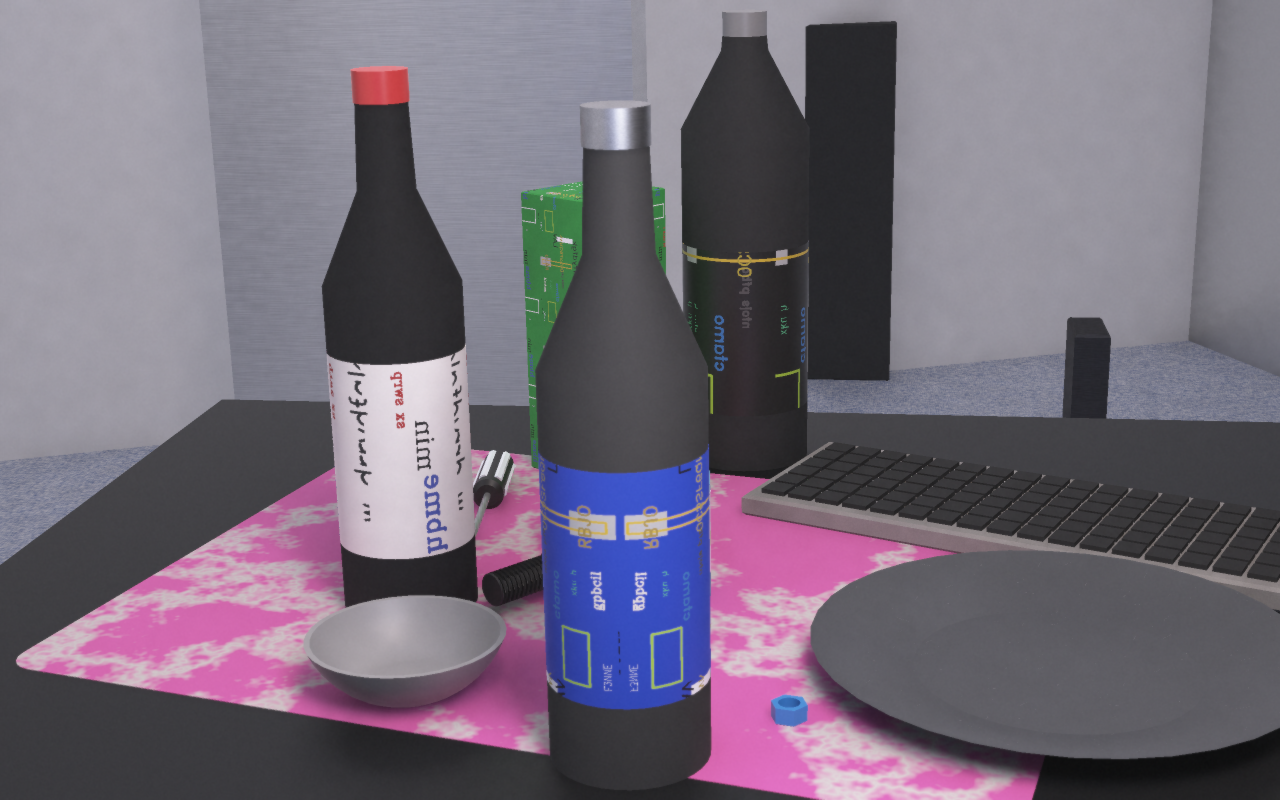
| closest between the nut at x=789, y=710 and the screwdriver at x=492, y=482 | the nut |
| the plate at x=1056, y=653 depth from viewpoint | 89 cm |
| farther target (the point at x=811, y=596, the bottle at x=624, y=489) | the point at x=811, y=596 |
